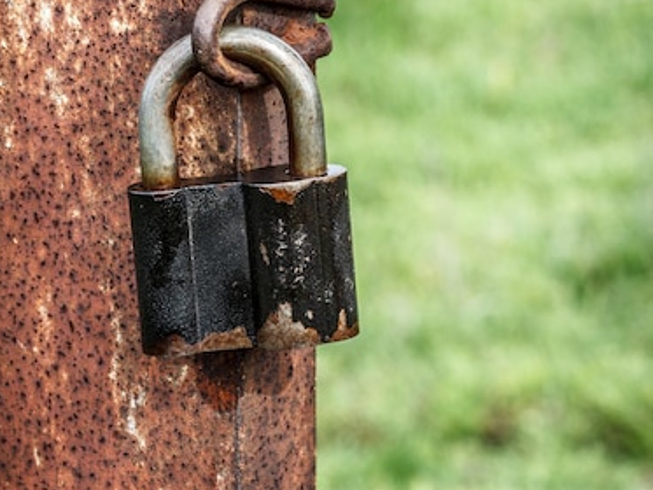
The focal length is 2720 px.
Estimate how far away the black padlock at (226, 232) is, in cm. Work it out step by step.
Endpoints: (243, 27), (243, 350)
Actual size: about 9.0 cm
Apparent size = 350 - 27 = 323 px
Depth = focal length * actual size / apparent size = 2720 * 9.0 / 323 = 75.8 cm
